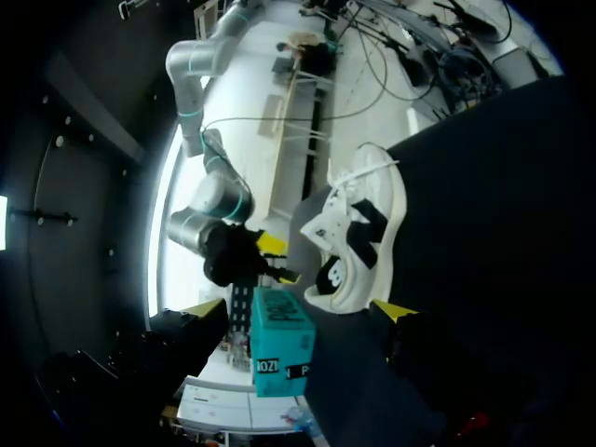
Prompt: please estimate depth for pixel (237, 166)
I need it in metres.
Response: Around 3.146 metres

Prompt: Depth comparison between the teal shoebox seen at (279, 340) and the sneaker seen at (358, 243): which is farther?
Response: The teal shoebox

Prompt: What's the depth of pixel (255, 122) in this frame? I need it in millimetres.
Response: Around 3242 millimetres

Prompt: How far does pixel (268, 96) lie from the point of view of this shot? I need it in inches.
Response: Around 129.4 inches

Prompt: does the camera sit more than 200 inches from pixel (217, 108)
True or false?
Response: False

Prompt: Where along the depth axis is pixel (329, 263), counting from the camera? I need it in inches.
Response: Around 12.0 inches

